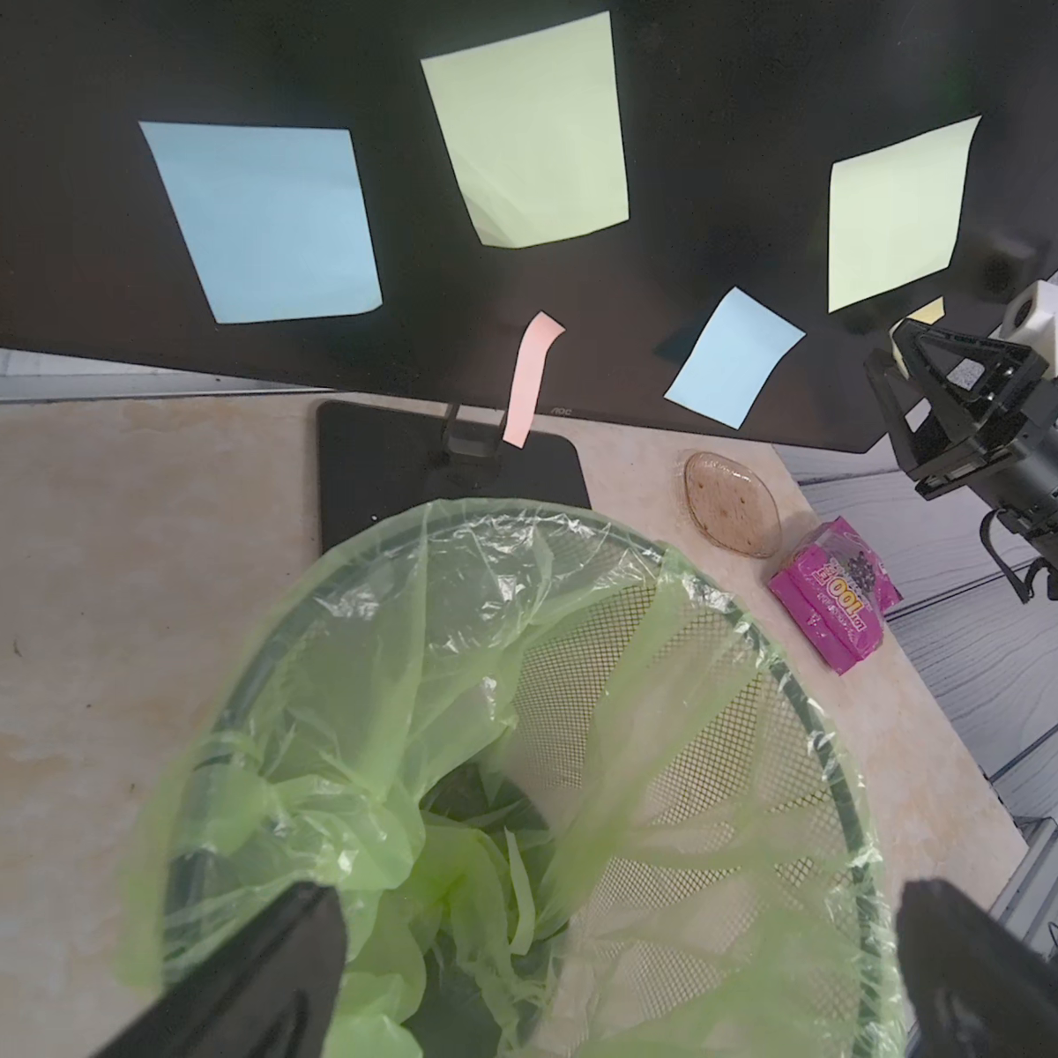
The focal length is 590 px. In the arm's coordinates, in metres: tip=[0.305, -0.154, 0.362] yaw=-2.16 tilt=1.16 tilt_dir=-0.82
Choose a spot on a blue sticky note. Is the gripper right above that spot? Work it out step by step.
Blue sticky note: at (266, 196)
Spot straight below the gripper: (330, 977)
Gap right in the image ≈ -0.117 m
Gap up in the image ≈ 0.244 m
Image right, in the arm's axes = (cos(yaw), sin(yaw)) = (cos(-2.16), sin(-2.16)) = (-0.556, -0.831)
Image up, in the arm's axes = (-sin(yaw), cos(yaw)) = (0.831, -0.556)
Move = gap right × image right + gap up × image up = -0.117 × (-0.556, -0.831) + 0.244 × (0.831, -0.556) = (0.268, -0.038) m
Target = tip + move = (0.305, -0.154) + (0.268, -0.038) = (0.573, -0.192) m
Distance to move = √(0.268² + (-0.038)²) = 0.271 m
Lined up (within 0.02 m)? 0.271 ≥ 0.02, so no
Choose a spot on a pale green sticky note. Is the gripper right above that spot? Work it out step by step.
Pale green sticky note: at (525, 93)
Spot straight below the gripper: (330, 977)
Gap right in the image ≈ -0.031 m (as if seen from straight overhead; perspective puts the point's pixel right of the landing spot)
Gap up in the image ≈ 0.263 m
Image right, in the arm's axes = (cos(yaw), sin(yaw)) = (cos(-2.16), sin(-2.16)) = (-0.556, -0.831)
Image up, in the arm's axes = (-sin(yaw), cos(yaw)) = (0.831, -0.556)
Move = gap right × image right + gap up × image up = -0.031 × (-0.556, -0.831) + 0.263 × (0.831, -0.556) = (0.236, -0.120) m
Target = tip + move = (0.305, -0.154) + (0.236, -0.120) = (0.541, -0.274) m
Distance to move = √(0.236² + (-0.120)²) = 0.265 m
Lined up (within 0.02 m)? 0.265 ≥ 0.02, so no
